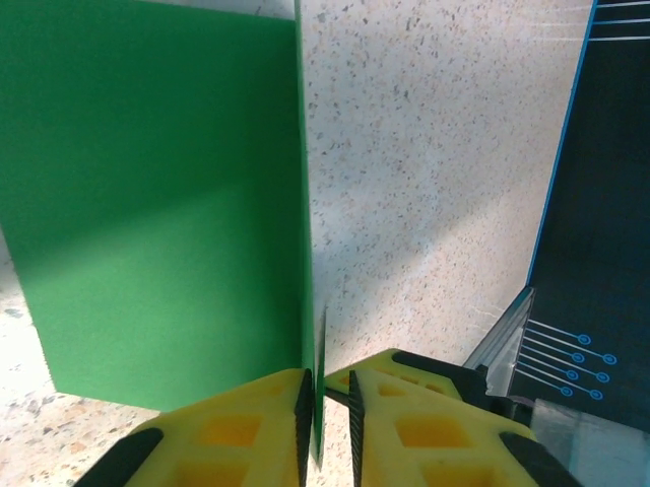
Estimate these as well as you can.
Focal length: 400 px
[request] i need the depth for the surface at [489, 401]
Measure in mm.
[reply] 155 mm
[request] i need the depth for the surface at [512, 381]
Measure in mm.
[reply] 730 mm
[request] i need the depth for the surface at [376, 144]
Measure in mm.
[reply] 196 mm
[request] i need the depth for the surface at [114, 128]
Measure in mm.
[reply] 101 mm
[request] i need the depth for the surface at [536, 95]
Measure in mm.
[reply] 377 mm
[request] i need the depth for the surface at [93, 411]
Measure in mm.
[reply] 120 mm
